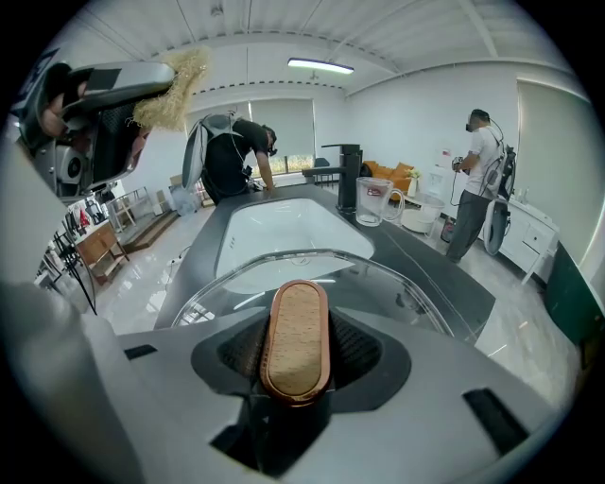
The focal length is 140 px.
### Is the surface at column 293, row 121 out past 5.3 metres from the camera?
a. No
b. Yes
a

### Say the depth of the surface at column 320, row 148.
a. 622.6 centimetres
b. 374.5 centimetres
b

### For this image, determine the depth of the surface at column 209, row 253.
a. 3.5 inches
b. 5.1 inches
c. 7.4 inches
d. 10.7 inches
d

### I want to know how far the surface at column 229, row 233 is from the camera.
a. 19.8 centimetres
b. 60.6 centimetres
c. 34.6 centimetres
c

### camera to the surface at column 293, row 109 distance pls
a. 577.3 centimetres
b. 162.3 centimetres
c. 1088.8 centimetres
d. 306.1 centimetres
d

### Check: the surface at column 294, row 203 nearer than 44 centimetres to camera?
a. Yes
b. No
b

